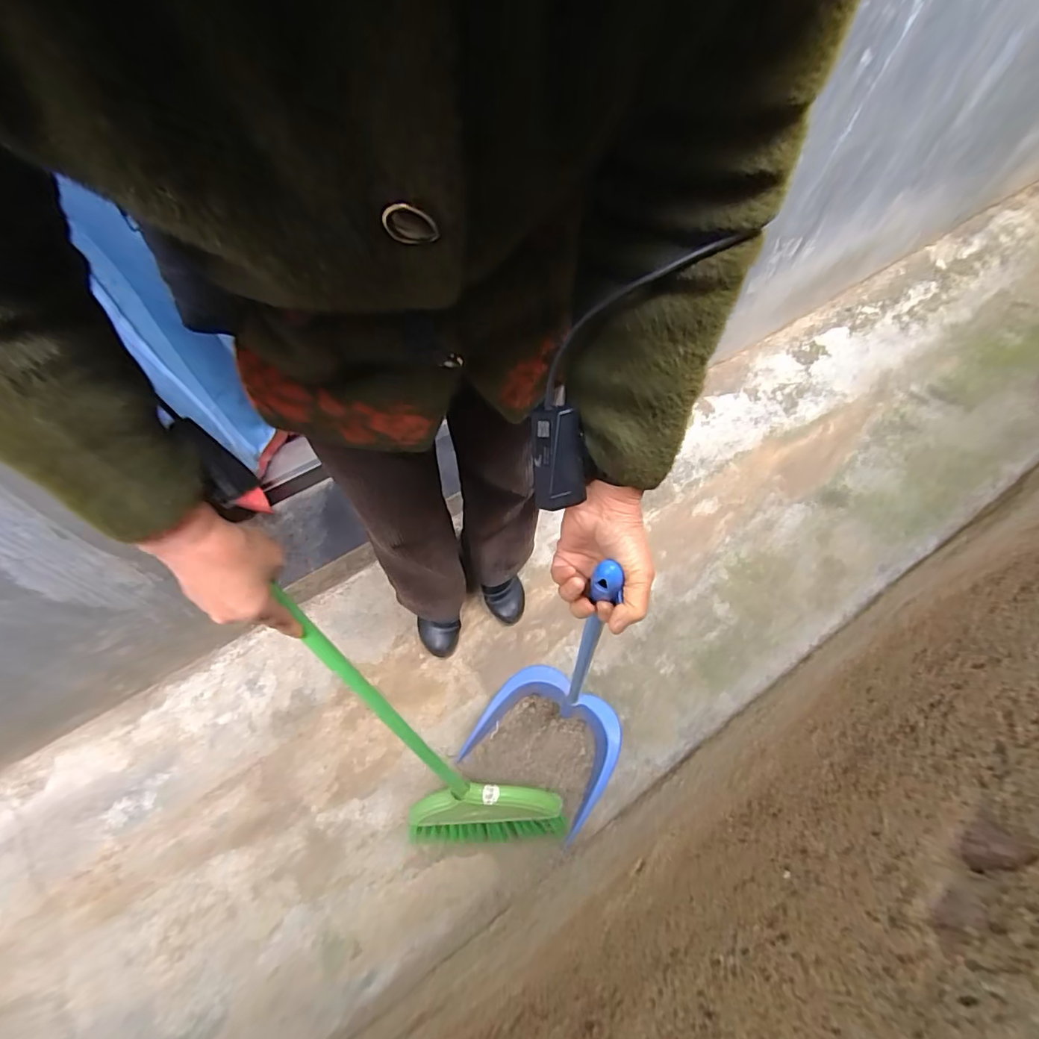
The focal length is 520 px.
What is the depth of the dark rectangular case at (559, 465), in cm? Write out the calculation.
Endpoints: (557, 405), (561, 510)
Actual size ~ 7.3 cm
Size in the image = sqrt((561 - 557)**2 + (510 - 405)**2) = 105 px
Depth = focal length * actual size / size in the image = 520 * 7.3 / 105 = 36.2 cm
